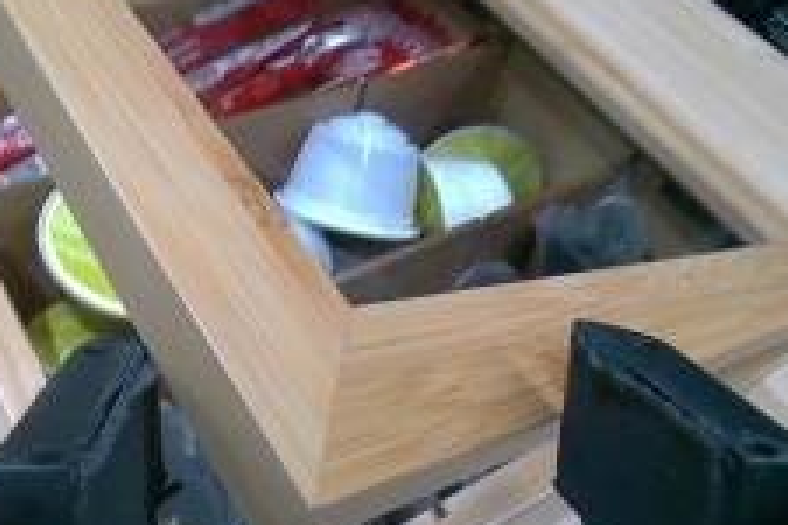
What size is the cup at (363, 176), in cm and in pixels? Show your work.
Physical span ≈ 4.1 cm
Edges: (292, 176), (415, 176)
Span in pixels = 415 − 292 = 123 px
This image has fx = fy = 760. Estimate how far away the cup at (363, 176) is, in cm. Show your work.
Depth = focal length × physical span / span in pixels = 760 × 4.1 / 123 = 25.3 cm
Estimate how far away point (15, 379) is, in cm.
18.5
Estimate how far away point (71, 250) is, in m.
0.211
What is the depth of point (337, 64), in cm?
29.1
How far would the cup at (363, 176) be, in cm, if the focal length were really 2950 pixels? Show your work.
Depth = focal length × physical span / span in pixels = 2950 × 4.1 / 123 = 98.3 cm
